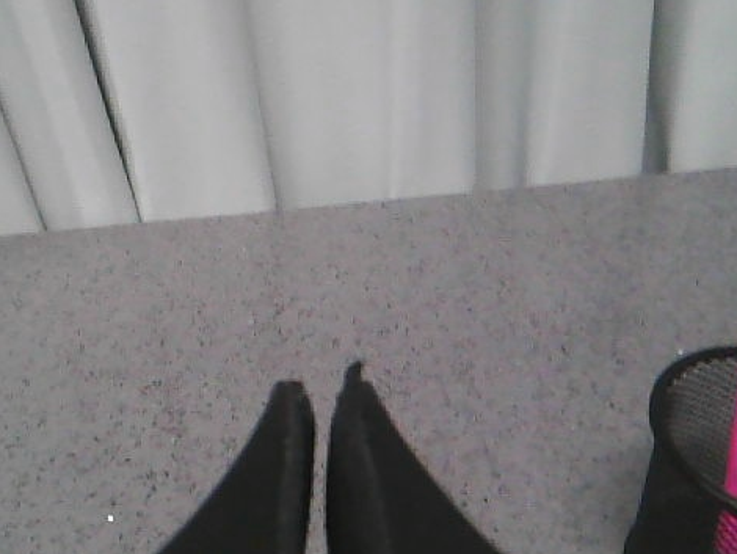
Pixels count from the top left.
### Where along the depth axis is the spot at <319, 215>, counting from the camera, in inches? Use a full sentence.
From where the picture was taken, the spot at <319, 215> is about 23.1 in away.

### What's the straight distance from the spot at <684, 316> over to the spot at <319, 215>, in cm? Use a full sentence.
The spot at <684, 316> and the spot at <319, 215> sit about 25.9 cm from each other.

